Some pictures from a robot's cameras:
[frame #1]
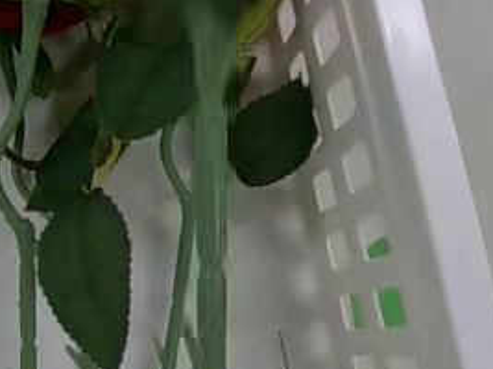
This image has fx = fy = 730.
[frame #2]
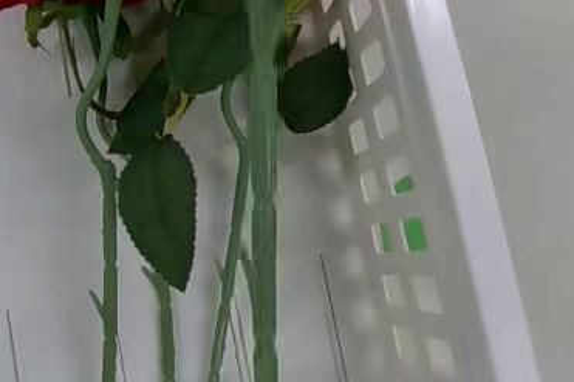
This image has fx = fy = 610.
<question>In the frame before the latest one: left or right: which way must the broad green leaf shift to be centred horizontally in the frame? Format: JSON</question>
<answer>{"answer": "right"}</answer>
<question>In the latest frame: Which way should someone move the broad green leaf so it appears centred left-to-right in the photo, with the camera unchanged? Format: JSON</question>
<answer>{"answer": "right"}</answer>
